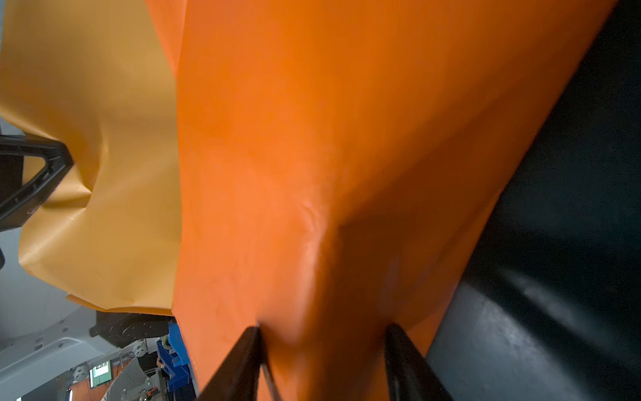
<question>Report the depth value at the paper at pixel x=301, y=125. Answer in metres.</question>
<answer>It's roughly 0.056 m from the lens.</answer>
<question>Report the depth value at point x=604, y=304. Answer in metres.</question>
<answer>It's roughly 0.080 m from the lens.</answer>
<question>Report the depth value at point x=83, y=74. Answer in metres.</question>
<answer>It's roughly 0.182 m from the lens.</answer>
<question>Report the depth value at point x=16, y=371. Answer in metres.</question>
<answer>It's roughly 0.329 m from the lens.</answer>
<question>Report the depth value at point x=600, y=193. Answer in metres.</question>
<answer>It's roughly 0.077 m from the lens.</answer>
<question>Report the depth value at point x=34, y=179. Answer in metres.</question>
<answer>It's roughly 0.174 m from the lens.</answer>
